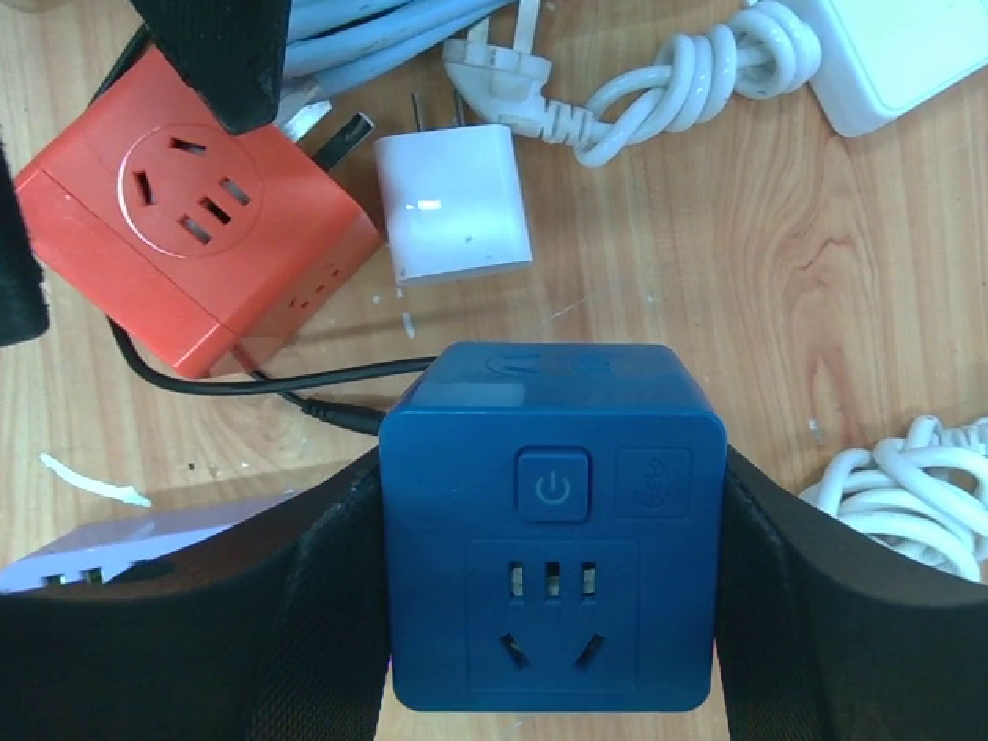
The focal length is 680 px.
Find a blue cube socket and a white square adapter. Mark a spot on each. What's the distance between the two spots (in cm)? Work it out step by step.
Blue cube socket: at (551, 449), depth ≈ 11.3 cm
White square adapter: at (450, 183), depth ≈ 19.9 cm
Gap in the image plane ≈ 7.5 cm
Depth gap = 19.9 − 11.3 = 8.6 cm
Total distance = √(gap in the image plane² + depth gap²) = √(7.5² + 8.6²) = 11.4 cm
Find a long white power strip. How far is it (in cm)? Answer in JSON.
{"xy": [908, 36], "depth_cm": 22.1}
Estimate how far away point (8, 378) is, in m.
0.202
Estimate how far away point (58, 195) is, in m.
0.151
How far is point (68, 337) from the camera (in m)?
0.205
